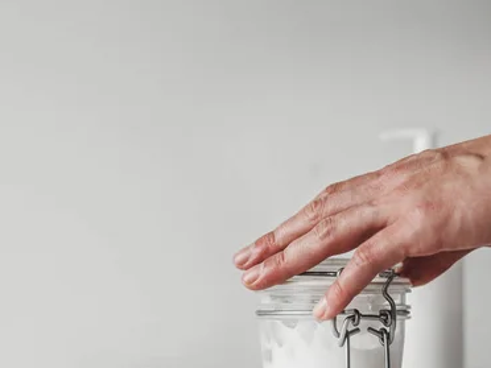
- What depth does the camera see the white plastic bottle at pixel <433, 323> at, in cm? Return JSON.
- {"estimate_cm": 93.1}
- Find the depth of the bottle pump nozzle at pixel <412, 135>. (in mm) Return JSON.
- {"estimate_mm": 946}
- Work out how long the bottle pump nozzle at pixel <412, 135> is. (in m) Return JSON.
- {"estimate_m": 0.037}
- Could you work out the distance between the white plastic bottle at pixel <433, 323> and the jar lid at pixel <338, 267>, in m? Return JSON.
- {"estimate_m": 0.199}
